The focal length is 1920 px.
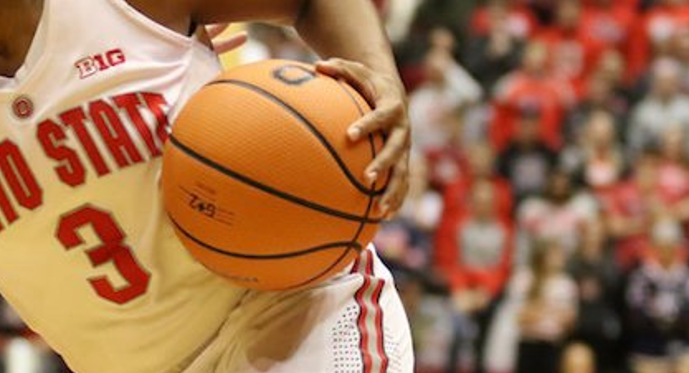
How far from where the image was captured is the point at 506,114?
13.2 metres

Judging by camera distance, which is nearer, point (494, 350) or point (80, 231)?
point (80, 231)

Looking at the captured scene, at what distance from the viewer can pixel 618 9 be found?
14310mm

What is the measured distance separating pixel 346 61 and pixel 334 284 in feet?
1.46

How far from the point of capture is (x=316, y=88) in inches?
135

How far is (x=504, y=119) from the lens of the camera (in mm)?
13207

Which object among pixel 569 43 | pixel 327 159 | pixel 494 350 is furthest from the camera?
pixel 569 43

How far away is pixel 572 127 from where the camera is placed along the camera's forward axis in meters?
13.3

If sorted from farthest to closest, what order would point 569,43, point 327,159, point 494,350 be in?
point 569,43
point 494,350
point 327,159

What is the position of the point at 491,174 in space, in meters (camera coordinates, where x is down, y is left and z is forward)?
(-0.08, -0.97, 12.70)

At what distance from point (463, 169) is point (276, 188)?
9533 mm

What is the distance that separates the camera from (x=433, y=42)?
44.8 ft

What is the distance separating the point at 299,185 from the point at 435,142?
9.81 meters

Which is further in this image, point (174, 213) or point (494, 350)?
point (494, 350)

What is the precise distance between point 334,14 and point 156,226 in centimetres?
53

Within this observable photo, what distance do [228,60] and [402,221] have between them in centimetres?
805

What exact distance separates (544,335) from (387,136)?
8448mm

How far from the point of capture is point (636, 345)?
470 inches

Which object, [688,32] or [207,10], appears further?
[688,32]

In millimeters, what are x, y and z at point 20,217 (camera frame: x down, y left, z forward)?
(57, 596, 3504)

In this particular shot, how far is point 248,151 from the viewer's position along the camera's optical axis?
3333 millimetres

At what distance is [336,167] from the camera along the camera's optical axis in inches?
132

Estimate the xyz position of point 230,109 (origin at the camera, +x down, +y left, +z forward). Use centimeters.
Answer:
(-14, 20, 338)
